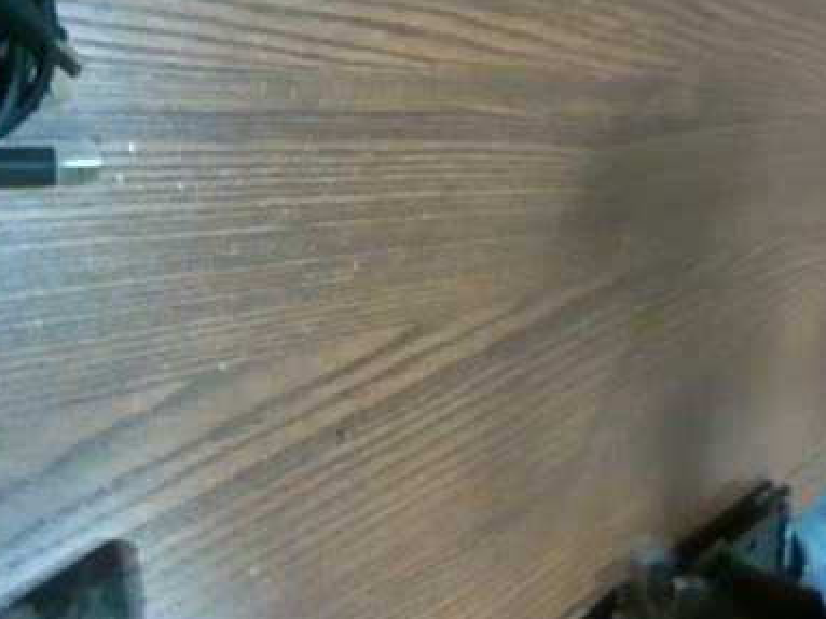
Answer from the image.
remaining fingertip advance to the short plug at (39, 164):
12.6 cm
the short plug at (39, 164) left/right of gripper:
Left
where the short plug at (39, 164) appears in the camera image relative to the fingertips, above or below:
Above
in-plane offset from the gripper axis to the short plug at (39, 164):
Left 9.8 cm, up 2.9 cm
